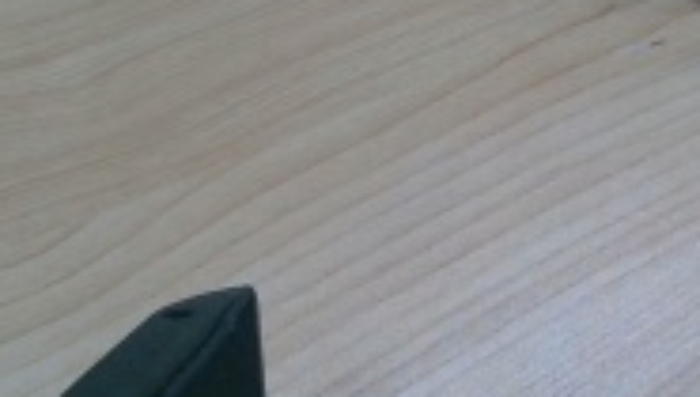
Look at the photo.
- Say which is more distant from the camera: pixel <88, 58> or pixel <20, 387>.
- Pixel <88, 58>.
- Estimate how far from the lens pixel <9, 149> is.
- About 20.9 cm.
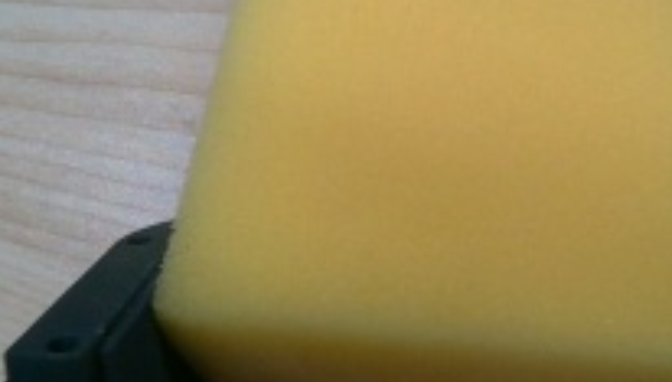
- Estimate how far from the lens pixel <500, 220> is.
- About 7.3 cm.
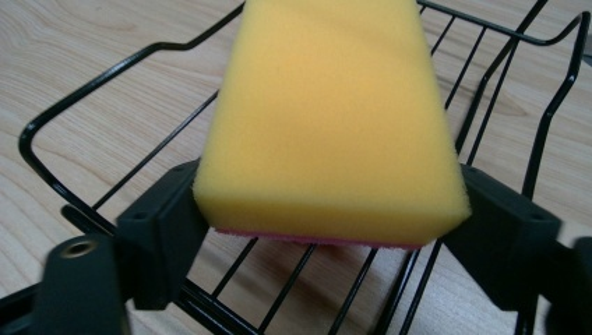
- Estimate how far from the lens pixel <229, 215> is.
- About 7.5 cm.
